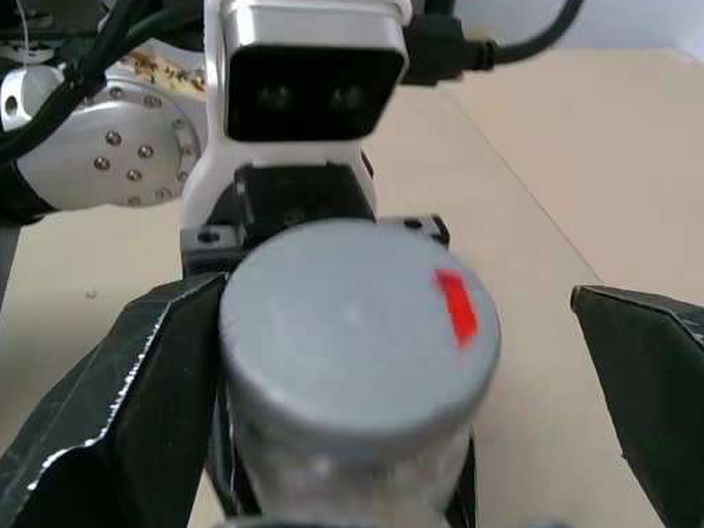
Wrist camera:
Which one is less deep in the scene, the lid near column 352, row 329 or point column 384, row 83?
The lid near column 352, row 329
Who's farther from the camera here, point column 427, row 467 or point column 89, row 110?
Point column 89, row 110
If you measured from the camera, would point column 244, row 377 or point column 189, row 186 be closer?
Point column 244, row 377
